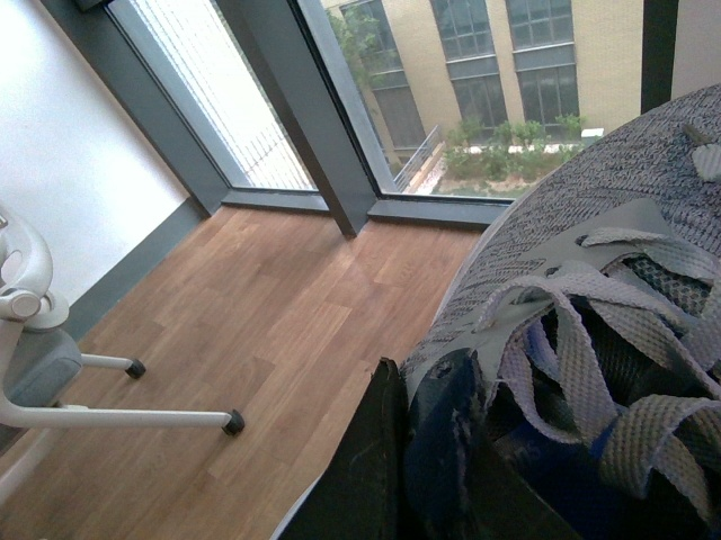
From where the camera stands, is the spot at pixel <427, 395> or the spot at pixel <21, 29> closer?
Answer:
The spot at pixel <427, 395>
What depth would a depth sensor at the camera report for the spot at pixel <301, 308>?
Answer:
1.28 metres
In this picture, how far from the camera is the spot at pixel <322, 111>?
Answer:
1.25 metres
Measured from the camera, is the spot at pixel <434, 290> farther than the spot at pixel <340, 181>?
Answer:
No
Give the depth of the spot at pixel <425, 196> relative to the camera.
Answer:
1.38 metres
